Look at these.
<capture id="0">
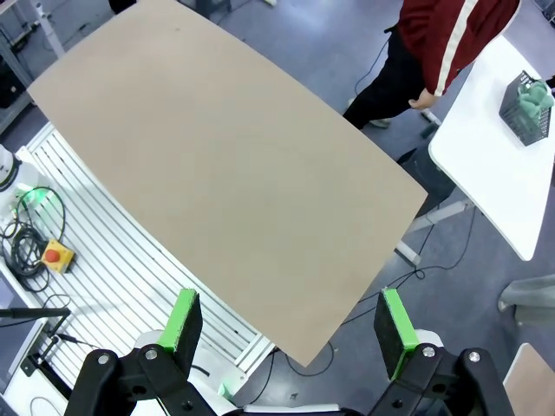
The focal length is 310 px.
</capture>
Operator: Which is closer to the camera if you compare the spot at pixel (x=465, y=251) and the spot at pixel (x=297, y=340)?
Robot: the spot at pixel (x=297, y=340)
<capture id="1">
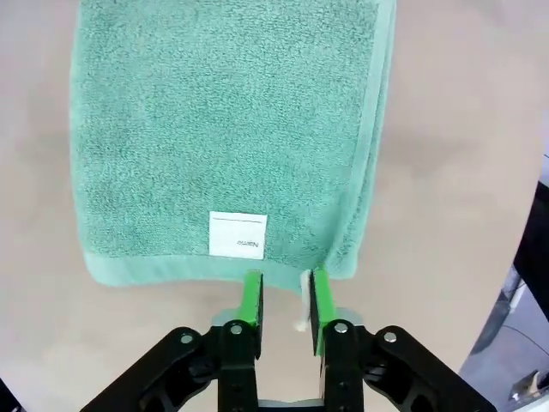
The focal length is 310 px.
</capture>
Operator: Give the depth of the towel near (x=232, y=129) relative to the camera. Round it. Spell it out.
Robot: sixteen centimetres
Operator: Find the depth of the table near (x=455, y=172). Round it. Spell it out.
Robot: seventeen centimetres
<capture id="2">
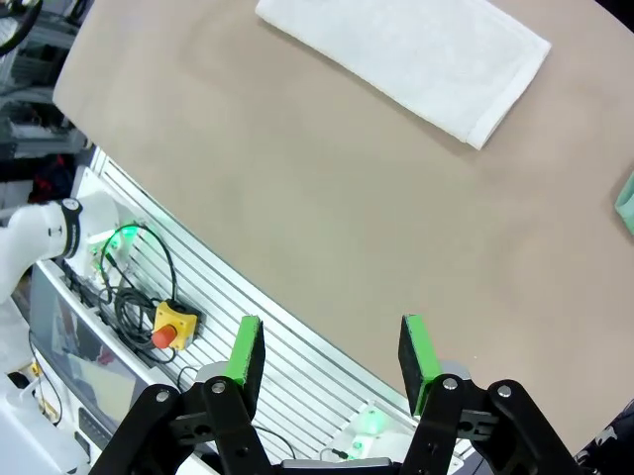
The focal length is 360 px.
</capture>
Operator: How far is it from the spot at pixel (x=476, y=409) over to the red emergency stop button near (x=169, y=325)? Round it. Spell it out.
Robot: sixty-six centimetres
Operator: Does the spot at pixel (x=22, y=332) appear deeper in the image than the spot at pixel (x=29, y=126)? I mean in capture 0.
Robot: nope
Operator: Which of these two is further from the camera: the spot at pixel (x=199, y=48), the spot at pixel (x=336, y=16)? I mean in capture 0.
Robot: the spot at pixel (x=336, y=16)
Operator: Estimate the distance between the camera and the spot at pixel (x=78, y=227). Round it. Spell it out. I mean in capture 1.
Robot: eighteen centimetres
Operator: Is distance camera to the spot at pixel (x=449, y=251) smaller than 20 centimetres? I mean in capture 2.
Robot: nope
